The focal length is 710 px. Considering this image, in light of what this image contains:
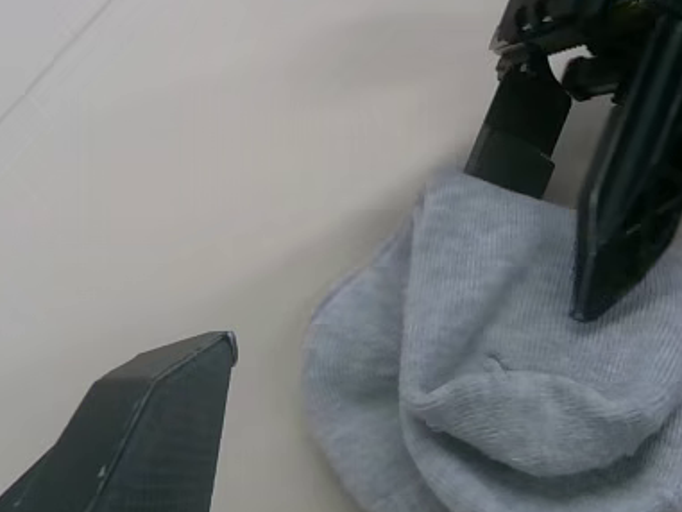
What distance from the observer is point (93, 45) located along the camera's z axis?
0.36 m

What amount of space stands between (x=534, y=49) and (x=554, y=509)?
0.13m

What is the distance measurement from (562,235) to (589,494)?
2.72 inches

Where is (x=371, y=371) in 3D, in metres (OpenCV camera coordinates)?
(0.009, 0.033, 0.197)

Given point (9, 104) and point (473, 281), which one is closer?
point (473, 281)

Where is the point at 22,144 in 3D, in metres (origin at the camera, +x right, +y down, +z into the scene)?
(-0.142, -0.050, 0.325)

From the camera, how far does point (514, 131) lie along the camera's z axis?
210mm

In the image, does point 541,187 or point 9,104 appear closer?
point 541,187

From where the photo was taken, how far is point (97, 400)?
74 mm

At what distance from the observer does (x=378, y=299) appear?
0.673ft

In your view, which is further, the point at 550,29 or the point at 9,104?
the point at 9,104

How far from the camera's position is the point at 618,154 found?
0.17 m

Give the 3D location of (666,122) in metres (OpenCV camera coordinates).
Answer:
(0.079, -0.032, 0.165)

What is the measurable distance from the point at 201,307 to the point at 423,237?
0.295 ft

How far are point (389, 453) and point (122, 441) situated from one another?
131mm

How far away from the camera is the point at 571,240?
0.610 feet

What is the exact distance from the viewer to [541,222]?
7.40 inches

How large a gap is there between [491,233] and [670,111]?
5.3 cm

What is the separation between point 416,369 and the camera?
173mm

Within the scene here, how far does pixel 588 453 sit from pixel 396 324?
0.221ft

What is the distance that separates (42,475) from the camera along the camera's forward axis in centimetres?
6.4
